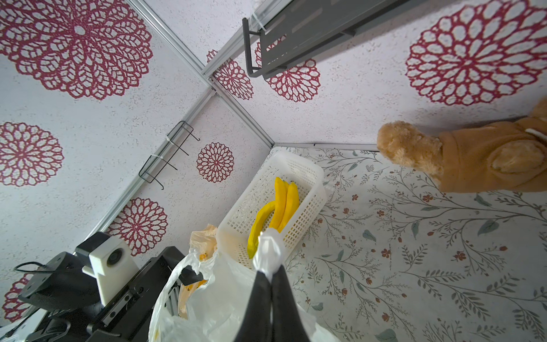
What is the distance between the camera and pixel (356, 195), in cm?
49.3 centimetres

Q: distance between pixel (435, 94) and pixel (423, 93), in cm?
1.9 centimetres

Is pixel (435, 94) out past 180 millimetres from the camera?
yes

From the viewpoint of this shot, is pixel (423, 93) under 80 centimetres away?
yes

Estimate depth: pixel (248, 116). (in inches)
35.4 inches

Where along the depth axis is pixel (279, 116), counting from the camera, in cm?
75.8 centimetres

